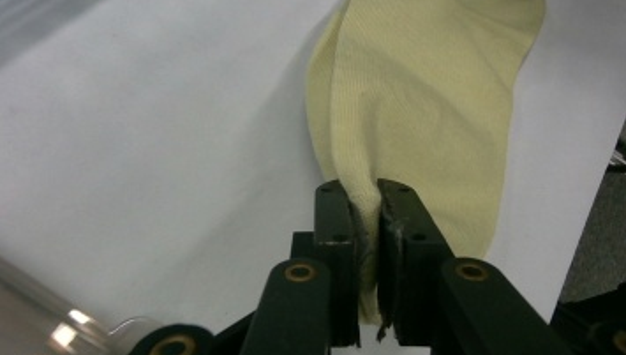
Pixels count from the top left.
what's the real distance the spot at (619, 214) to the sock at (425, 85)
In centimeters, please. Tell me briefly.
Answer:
Around 103.1 centimeters.
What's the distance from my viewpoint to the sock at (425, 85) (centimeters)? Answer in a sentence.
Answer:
The sock at (425, 85) sits about 14.5 centimeters away.
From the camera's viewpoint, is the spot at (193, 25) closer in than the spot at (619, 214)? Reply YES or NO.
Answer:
YES
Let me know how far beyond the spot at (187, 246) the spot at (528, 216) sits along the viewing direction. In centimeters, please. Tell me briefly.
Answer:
2.3 centimeters.
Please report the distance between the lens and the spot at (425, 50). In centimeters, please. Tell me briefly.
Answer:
About 15.6 centimeters from the camera.
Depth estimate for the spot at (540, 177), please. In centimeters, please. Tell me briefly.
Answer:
14.6 centimeters or so.
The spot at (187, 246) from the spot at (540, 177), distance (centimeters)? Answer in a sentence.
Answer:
They're about 13.2 centimeters apart.
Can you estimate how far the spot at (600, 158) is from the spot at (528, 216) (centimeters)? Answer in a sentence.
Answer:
It's about 4.9 centimeters.
